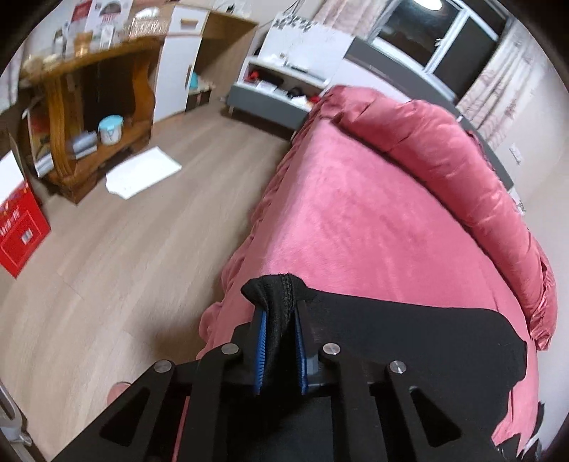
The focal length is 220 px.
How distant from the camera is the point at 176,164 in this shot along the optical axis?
88.1 cm

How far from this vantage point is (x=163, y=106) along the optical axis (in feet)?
2.816

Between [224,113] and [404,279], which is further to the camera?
[224,113]

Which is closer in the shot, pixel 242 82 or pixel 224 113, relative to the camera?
pixel 242 82

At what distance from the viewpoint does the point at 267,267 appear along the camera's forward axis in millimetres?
199

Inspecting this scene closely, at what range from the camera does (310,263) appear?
7.93 inches

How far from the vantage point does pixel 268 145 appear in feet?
3.988

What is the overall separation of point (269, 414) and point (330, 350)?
6.2 cm

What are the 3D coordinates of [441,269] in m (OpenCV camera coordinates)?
(0.252, 0.032, 0.271)

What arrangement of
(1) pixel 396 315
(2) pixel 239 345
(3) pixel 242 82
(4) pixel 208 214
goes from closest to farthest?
(2) pixel 239 345 → (1) pixel 396 315 → (4) pixel 208 214 → (3) pixel 242 82

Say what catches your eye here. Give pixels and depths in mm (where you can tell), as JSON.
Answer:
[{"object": "pants", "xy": [280, 288], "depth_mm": 116}, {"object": "red box", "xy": [19, 234]}, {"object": "fabric", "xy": [409, 337], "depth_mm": 164}]

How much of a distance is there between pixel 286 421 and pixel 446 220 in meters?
0.509

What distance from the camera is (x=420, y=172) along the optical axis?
0.413 meters

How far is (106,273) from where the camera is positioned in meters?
0.525

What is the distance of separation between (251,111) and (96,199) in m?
1.041

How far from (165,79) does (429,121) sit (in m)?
1.118

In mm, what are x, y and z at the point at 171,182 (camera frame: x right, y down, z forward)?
(-458, -280, 813)

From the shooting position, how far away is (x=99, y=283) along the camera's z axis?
1.634 feet
